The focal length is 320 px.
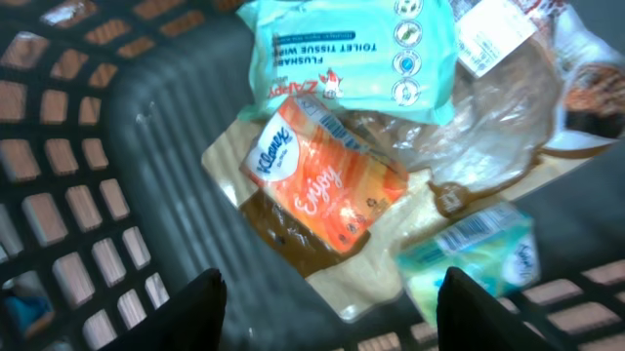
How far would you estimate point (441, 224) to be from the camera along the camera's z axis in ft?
0.639

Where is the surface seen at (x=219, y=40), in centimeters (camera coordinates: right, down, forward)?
(-6.2, -9.0, 20.8)

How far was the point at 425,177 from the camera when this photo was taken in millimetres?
189

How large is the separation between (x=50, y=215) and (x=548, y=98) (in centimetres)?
28.0

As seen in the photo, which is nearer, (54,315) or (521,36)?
(54,315)

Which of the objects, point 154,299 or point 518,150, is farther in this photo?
point 154,299

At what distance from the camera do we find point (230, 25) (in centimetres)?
20.2

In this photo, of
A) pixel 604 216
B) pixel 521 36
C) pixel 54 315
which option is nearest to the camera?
pixel 54 315

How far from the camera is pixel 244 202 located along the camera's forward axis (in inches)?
8.50

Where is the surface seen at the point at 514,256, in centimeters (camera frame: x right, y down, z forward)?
(11.1, 4.5, 17.5)

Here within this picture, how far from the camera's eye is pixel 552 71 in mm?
176

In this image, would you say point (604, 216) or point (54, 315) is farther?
point (604, 216)

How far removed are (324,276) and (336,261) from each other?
0.70 inches

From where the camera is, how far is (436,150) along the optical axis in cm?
18.6

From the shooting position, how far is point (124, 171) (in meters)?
0.220

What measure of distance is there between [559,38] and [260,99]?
0.564 feet

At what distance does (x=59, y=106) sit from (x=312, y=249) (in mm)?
172

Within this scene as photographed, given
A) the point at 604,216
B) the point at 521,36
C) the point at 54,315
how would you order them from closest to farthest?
the point at 54,315 → the point at 521,36 → the point at 604,216

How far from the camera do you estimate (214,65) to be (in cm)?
21.4

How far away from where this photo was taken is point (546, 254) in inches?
8.09

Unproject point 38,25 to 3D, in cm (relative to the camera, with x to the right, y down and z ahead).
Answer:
(-12.9, -7.1, 14.8)

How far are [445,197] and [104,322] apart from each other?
207 millimetres

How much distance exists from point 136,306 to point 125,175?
8.8 cm
